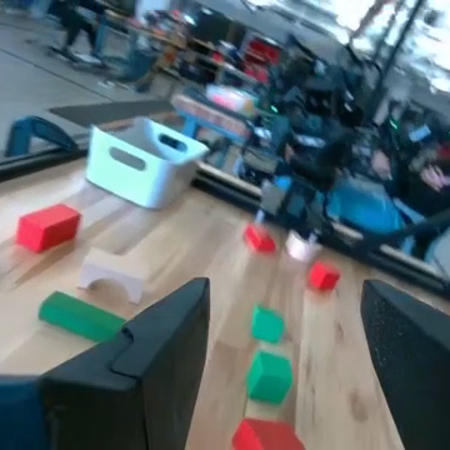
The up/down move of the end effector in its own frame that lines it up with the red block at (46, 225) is 80 mm down.
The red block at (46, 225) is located 369 mm from the end effector's fingertips.
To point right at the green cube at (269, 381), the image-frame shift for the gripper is down.
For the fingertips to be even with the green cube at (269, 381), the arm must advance 184 mm.
